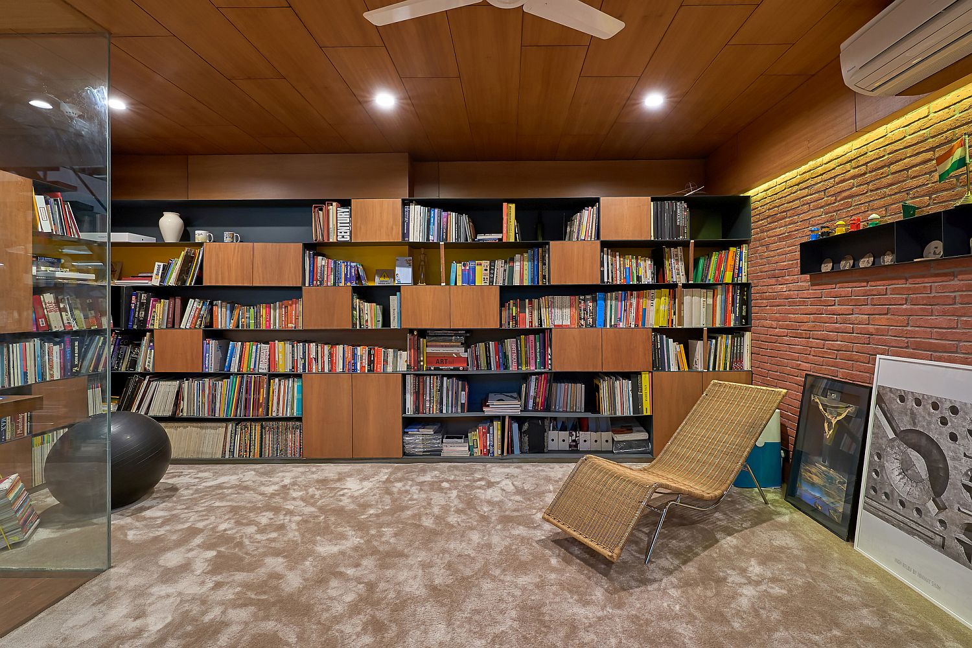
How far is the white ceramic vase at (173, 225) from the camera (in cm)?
405.5
